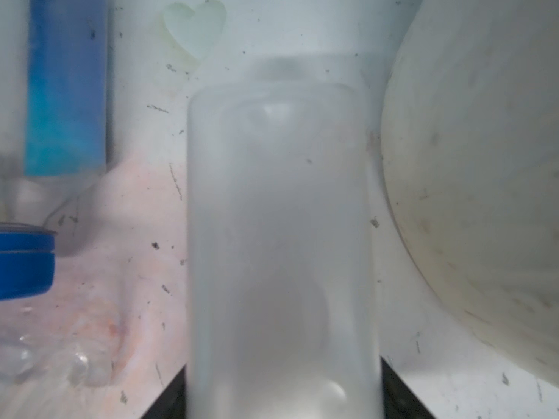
For my depth test, please say which of the point at column 399, row 360 and the point at column 333, row 44 is the farther object. Reply in plain English. In this photo, of the point at column 399, row 360 and the point at column 333, row 44, the more distant one is the point at column 333, row 44.
Roughly how far is the point at column 134, row 18 from the point at column 245, row 73 in the actual scene (centimeters)? Reply in plain English. The point at column 134, row 18 and the point at column 245, row 73 sit about 6.7 centimetres from each other.
Report the depth value at the point at column 395, row 249. In centimeters, please. Reply in plain English. Looking through the camera, the point at column 395, row 249 is about 12.3 centimetres away.
How far is the point at column 245, row 73 from me, looking through this camera (centimeters)? Reply in plain English. Seen from the camera, the point at column 245, row 73 lies at a depth of 13.9 centimetres.
Depth reading at the point at column 61, row 290 (centimeters)? Reply in plain English. In camera coordinates, the point at column 61, row 290 has a depth of 12.0 centimetres.
What is the depth separation between the point at column 399, row 221 and the point at column 134, row 18, the farther of the two (centimeters)? Reply in plain English. Subtracting the depth of the point at column 399, row 221 from that of the point at column 134, row 18 gives 2.3 centimetres.
How far is it from the point at column 395, row 249 over to the point at column 399, row 360 (centimeters)? Reply in plain English. The point at column 395, row 249 and the point at column 399, row 360 sit about 4.8 centimetres from each other.
